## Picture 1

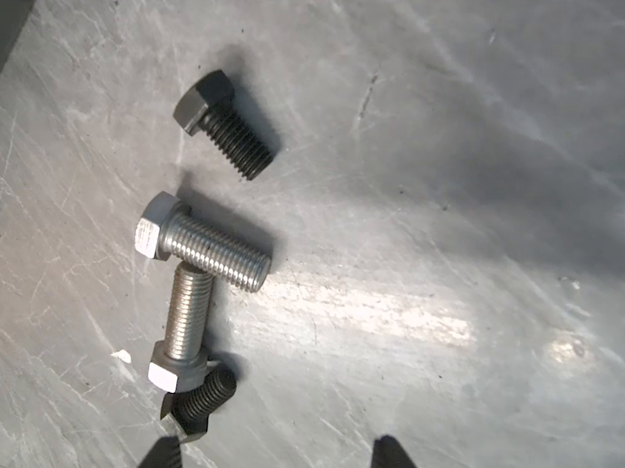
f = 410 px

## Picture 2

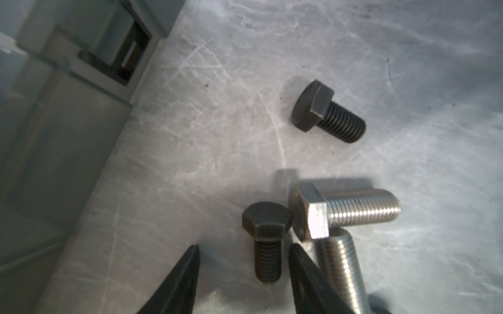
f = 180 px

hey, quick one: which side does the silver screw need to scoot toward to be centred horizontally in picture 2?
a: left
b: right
a: left
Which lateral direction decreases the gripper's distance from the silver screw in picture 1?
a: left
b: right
a: left
